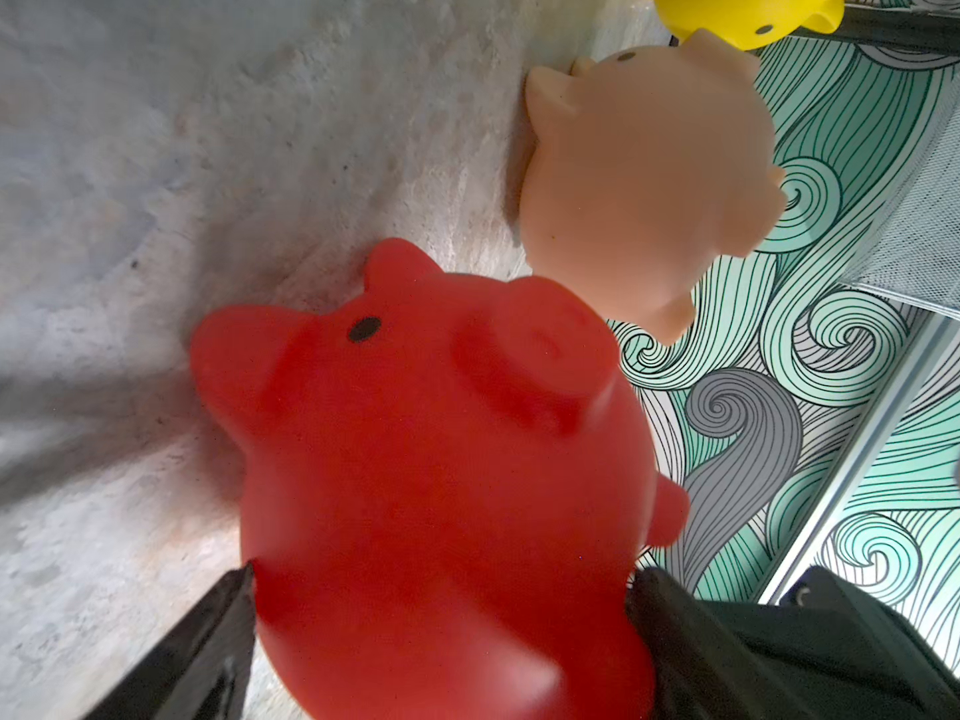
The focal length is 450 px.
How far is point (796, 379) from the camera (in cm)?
70.5
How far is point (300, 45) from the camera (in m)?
0.097
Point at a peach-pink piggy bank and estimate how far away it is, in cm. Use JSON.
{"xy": [652, 181], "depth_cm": 17.8}
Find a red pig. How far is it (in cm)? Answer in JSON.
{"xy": [457, 497], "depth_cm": 8.0}
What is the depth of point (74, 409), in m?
0.085
